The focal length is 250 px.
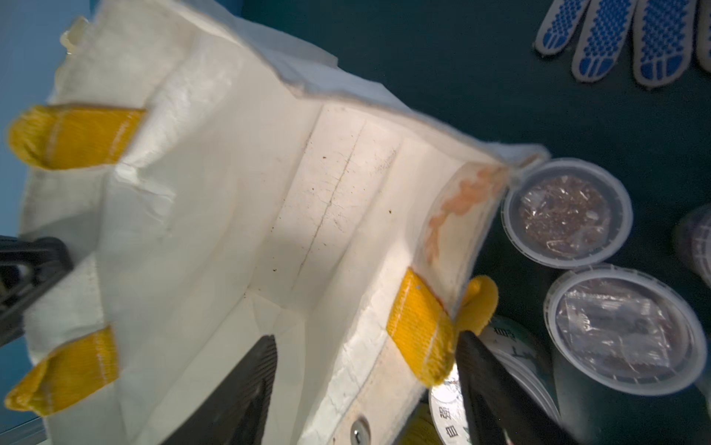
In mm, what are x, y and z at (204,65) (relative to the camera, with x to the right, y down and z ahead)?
(-77, -71, 128)

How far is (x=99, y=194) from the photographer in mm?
133

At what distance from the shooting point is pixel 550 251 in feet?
0.56

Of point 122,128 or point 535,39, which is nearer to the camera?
point 122,128

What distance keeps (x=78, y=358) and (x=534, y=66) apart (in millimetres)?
389

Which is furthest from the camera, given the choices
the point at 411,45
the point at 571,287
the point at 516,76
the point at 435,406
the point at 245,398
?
the point at 411,45

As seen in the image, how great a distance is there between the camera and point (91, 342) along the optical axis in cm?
15.1

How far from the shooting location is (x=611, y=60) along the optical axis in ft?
0.63

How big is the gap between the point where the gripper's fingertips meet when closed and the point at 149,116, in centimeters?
15.1

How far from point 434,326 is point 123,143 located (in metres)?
0.17

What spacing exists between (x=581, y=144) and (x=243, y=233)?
0.33 m

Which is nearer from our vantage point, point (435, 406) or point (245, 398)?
point (245, 398)

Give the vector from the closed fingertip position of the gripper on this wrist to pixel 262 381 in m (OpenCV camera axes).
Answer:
(-0.037, 0.003, -0.008)

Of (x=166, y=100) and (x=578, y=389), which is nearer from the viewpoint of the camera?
(x=166, y=100)

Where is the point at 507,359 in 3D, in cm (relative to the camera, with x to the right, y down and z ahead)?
(10.7, 9.5, 17.3)

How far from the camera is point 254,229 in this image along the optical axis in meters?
0.29

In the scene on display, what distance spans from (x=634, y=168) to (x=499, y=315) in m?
0.15

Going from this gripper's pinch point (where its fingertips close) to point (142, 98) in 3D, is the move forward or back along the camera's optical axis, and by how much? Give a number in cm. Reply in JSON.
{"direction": "forward", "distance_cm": 2.7}

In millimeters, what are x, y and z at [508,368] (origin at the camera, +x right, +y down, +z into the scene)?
(103, 96, 166)

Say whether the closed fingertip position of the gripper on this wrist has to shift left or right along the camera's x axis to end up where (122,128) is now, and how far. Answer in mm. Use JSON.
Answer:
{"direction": "left", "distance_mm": 120}

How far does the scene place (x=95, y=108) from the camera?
0.363ft

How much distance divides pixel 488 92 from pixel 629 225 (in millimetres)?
155

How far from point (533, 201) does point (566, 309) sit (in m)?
0.07

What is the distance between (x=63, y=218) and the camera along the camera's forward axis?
4.88 inches

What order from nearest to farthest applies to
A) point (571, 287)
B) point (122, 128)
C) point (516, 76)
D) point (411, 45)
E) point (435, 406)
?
point (122, 128)
point (571, 287)
point (435, 406)
point (516, 76)
point (411, 45)

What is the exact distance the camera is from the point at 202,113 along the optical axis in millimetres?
147

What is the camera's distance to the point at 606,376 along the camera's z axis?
0.501 ft
